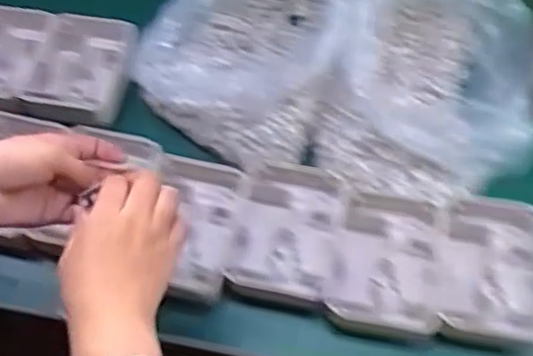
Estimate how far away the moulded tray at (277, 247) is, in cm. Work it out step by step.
Edge pixels: (300, 166), (270, 303)
Actual size ≈ 13.9 cm
Size in the image = √((300 − 270)² + (303 − 166)²) = 140 px
Focal length ≈ 660 px
Distance from the camera = focal length × actual size / size in the image = 660 × 13.9 / 140 = 65.5 cm
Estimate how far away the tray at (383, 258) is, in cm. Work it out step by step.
Edge pixels: (383, 196), (383, 338)
Actual size ≈ 13.7 cm
Size in the image = 338 − 196 = 142 px
Distance from the camera = focal length × actual size / size in the image = 660 × 13.7 / 142 = 63.7 cm
